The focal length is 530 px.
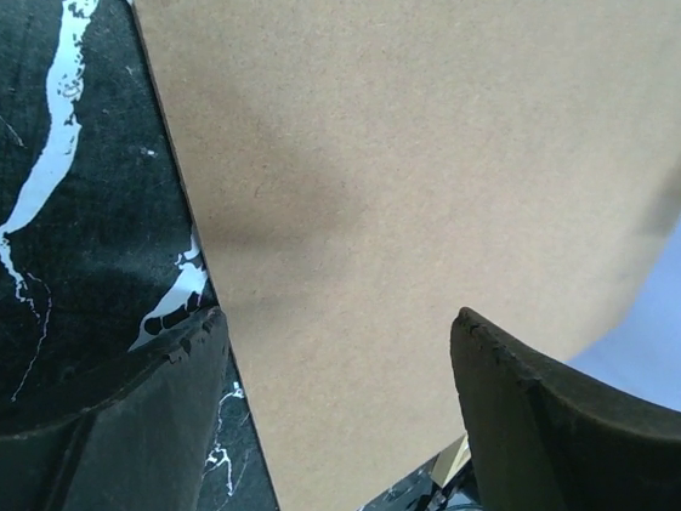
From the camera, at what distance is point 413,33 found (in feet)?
0.452

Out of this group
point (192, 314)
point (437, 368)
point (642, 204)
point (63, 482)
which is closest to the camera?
point (63, 482)

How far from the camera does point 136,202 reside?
0.112 metres

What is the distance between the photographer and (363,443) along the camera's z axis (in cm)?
26.9

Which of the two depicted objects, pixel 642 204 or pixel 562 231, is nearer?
pixel 562 231

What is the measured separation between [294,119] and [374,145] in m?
0.032

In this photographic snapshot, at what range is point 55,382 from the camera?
4.75 inches

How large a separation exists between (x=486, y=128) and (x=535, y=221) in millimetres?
76

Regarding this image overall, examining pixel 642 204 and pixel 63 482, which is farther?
pixel 642 204

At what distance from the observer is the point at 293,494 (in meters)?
0.252

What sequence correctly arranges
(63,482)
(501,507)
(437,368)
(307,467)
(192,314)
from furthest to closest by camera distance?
(437,368) → (307,467) → (192,314) → (501,507) → (63,482)

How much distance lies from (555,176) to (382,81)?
0.120 metres

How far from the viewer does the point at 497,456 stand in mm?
104

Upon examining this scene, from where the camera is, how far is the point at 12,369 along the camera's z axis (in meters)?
0.111

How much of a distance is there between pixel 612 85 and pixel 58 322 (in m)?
0.216

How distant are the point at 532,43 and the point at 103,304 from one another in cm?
14.9

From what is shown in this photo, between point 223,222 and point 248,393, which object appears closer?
point 223,222

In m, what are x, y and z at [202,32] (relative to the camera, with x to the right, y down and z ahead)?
(-0.027, -0.044, 0.102)

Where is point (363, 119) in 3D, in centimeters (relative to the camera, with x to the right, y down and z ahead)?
(0.6, -3.8, 14.5)

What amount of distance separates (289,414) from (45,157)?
141 millimetres

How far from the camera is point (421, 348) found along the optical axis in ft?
0.801

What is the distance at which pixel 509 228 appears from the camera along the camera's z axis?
9.01 inches

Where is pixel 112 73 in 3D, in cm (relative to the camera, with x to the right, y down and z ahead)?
(-4.1, -3.3, 9.4)
